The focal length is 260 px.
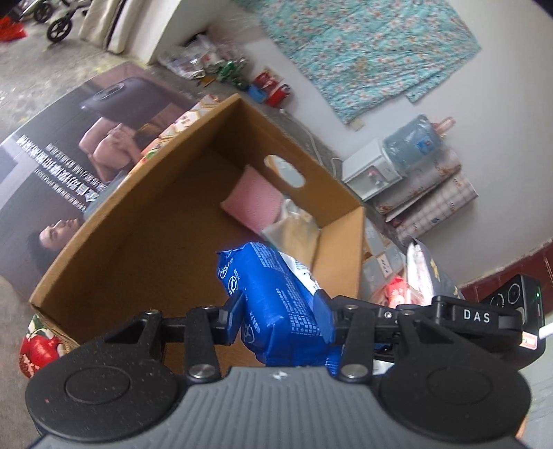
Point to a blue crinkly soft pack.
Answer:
(277, 304)

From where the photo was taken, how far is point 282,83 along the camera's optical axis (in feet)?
5.214

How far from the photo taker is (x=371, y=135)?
174.5 centimetres

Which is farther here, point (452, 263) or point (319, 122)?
point (452, 263)

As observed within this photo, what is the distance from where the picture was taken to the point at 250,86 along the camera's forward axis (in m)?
1.565

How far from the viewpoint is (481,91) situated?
120.7cm

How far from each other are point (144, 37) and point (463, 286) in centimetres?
374.4

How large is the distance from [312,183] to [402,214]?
184.8 cm

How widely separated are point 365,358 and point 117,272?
286 mm

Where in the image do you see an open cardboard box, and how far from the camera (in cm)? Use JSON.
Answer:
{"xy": [194, 193], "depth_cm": 37.3}

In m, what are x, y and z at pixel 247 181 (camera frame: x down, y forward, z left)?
(-0.090, 0.428, 0.056)

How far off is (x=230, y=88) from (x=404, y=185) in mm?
1444

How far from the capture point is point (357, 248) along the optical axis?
0.398 metres

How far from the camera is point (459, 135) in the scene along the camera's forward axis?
4.924ft

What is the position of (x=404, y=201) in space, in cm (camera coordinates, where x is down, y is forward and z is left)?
(-26.3, 186.3, -97.1)

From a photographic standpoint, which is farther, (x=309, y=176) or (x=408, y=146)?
(x=408, y=146)

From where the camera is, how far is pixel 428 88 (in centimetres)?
135.4

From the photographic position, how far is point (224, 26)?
128.5 cm

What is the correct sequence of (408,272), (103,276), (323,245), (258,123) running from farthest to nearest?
(408,272), (323,245), (258,123), (103,276)
